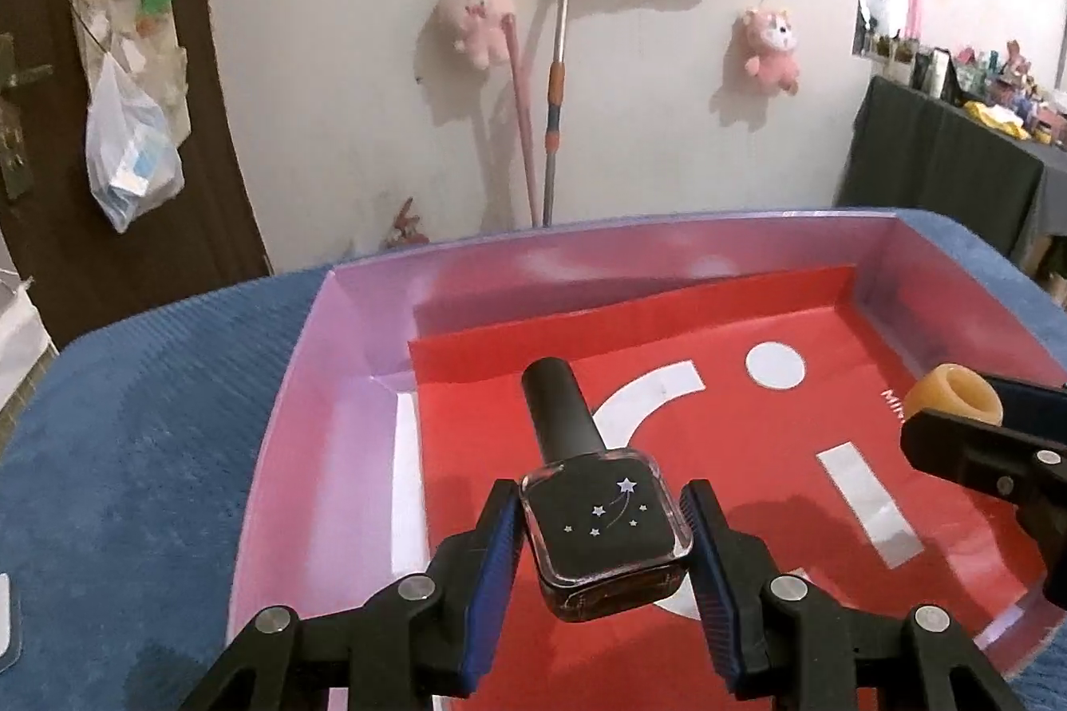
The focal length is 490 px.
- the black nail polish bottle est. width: 0.031 m
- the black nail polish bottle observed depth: 0.097 m
